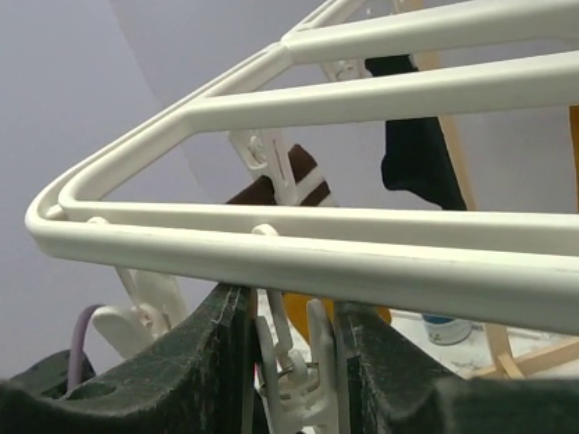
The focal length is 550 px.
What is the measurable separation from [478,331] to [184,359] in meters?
0.746

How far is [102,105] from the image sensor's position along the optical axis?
954 mm

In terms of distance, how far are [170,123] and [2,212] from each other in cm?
72.1

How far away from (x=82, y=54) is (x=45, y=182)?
8.93 inches

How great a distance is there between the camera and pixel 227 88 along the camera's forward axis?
0.262 m

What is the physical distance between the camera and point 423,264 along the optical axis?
0.329ft

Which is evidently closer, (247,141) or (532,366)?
(247,141)

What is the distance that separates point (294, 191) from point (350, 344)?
0.566ft

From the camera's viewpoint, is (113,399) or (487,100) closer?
(113,399)

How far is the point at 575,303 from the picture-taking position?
0.085m

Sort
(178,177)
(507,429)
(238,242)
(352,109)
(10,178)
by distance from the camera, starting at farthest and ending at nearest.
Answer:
(178,177) → (10,178) → (352,109) → (238,242) → (507,429)

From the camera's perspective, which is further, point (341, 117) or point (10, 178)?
point (10, 178)

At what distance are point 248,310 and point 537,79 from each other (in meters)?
0.104

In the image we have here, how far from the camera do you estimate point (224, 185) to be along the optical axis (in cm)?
103.8

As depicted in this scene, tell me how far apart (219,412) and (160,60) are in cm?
93.7

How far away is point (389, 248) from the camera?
10.9cm

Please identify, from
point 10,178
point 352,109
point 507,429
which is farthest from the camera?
point 10,178

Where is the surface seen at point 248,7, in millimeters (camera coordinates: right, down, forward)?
(-57, -291, 760)

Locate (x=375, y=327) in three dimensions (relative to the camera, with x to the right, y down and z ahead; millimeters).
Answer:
(16, 20, 100)

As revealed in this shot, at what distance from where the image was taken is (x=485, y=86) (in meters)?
0.162

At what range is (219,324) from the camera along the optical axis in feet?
0.335

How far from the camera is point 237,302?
0.387 feet

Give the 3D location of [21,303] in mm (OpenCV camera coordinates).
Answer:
(-415, 135, 863)
